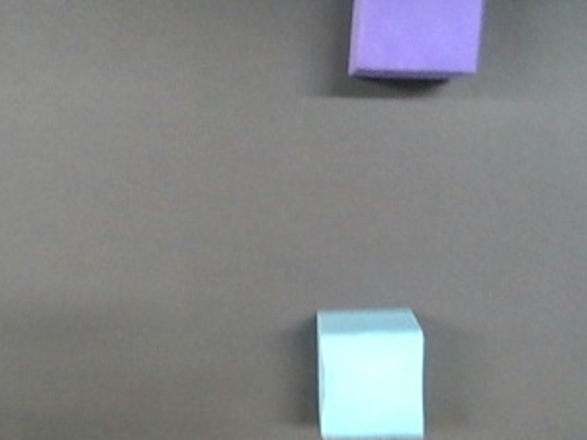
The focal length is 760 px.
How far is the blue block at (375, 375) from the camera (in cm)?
42.3
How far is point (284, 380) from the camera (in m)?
0.50
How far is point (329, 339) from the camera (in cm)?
42.9
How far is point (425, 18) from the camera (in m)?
0.39
